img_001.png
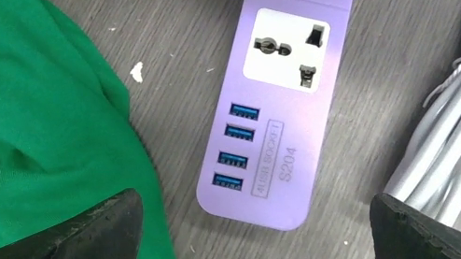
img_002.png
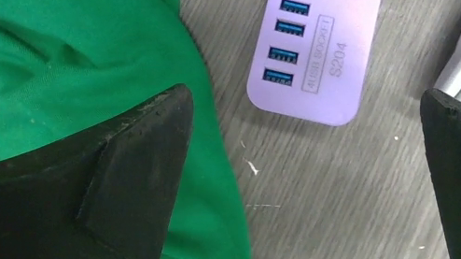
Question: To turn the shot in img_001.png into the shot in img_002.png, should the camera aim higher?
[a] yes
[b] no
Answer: [b] no

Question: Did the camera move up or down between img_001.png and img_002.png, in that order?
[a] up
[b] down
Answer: [b] down

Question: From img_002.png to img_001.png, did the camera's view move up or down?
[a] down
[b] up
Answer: [b] up

